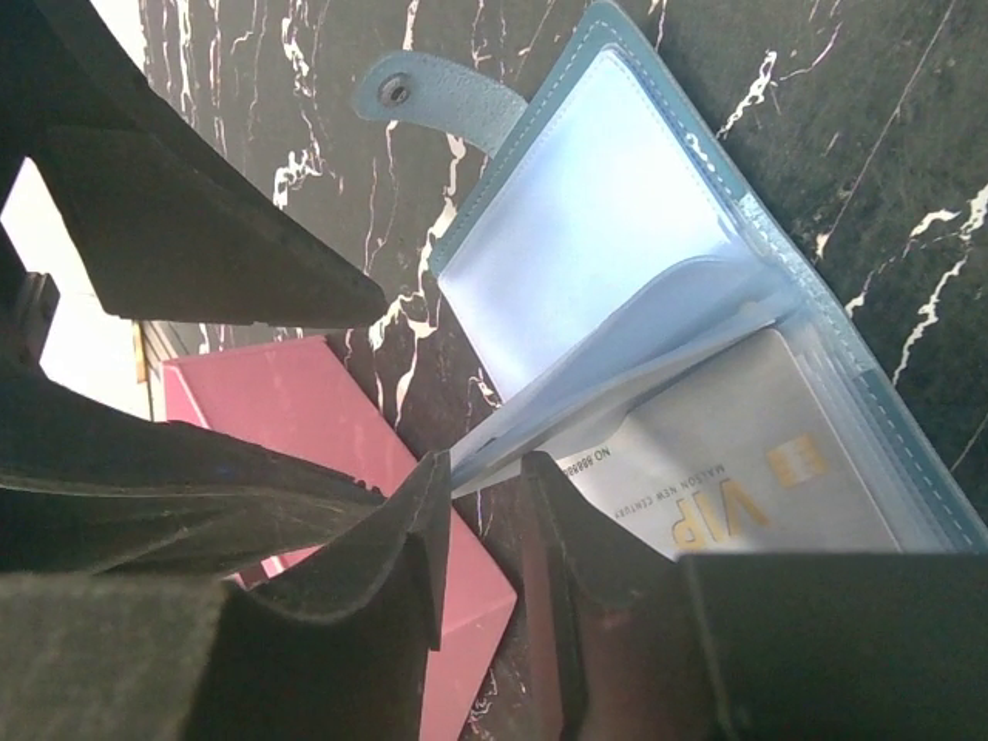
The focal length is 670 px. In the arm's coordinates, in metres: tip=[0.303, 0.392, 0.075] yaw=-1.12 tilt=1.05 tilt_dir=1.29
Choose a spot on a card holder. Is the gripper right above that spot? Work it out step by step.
Card holder: at (683, 369)
Going straight down, the gripper lands at: (466, 454)
Error right in the image ≈ 0.027 m
Error up in the image ≈ 0.019 m
Image right, in the arm's axes = (cos(yaw), sin(yaw)) = (cos(-1.12), sin(-1.12)) = (0.436, -0.900)
Image up, in the arm's axes = (-sin(yaw), cos(yaw)) = (0.900, 0.436)
Move = error right × image right + error up × image up = 0.027 × (0.436, -0.900) + 0.019 × (0.900, 0.436) = (0.029, -0.016) m
Goal = tip + move = (0.303, 0.392) + (0.029, -0.016) = (0.332, 0.376) m
Length of the move = √(0.029² + (-0.016)²) = 0.033 m
Lined up (within 0.02 m)? 0.033 ≥ 0.02, so no
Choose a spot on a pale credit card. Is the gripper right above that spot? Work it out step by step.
Pale credit card: at (718, 474)
Going straight down, the gripper lands at: (466, 454)
Error right in the image ≈ 0.034 m
Error up in the image ≈ -0.005 m
Image right, in the arm's axes = (cos(yaw), sin(yaw)) = (cos(-1.12), sin(-1.12)) = (0.436, -0.900)
Image up, in the arm's axes = (-sin(yaw), cos(yaw)) = (0.900, 0.436)
Move = error right × image right + error up × image up = 0.034 × (0.436, -0.900) + (-0.005) × (0.900, 0.436) = (0.010, -0.033) m
Goal = tip + move = (0.303, 0.392) + (0.010, -0.033) = (0.313, 0.359) m
Length of the move = √(0.010² + (-0.033)²) = 0.034 m
Lined up (within 0.02 m)? 0.034 ≥ 0.02, so no
